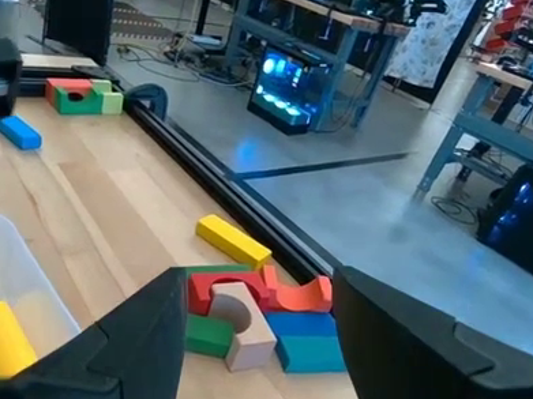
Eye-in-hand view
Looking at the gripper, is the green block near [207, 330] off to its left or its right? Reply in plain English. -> In the photo, the green block near [207, 330] is found to the left of the gripper.
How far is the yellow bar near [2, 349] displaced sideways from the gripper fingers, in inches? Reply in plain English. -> Taken left-right from the claw, the yellow bar near [2, 349] is located 5.2 in left.
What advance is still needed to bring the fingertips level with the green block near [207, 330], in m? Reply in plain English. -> Measured along the approach axis, the fingertips are short of the green block near [207, 330] by 0.185 m.
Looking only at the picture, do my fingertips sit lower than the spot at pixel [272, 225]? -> Yes.
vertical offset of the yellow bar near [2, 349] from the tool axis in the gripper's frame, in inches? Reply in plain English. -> The TCP, moving up or down in the tool frame to center on the yellow bar near [2, 349], needs to go 4.1 in down.
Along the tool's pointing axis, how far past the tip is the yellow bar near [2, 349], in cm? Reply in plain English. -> The gripper's remaining advance to be level with the yellow bar near [2, 349] is 11.7 cm.
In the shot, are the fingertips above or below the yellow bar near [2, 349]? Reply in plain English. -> The fingertips appear above the yellow bar near [2, 349] in the shot.
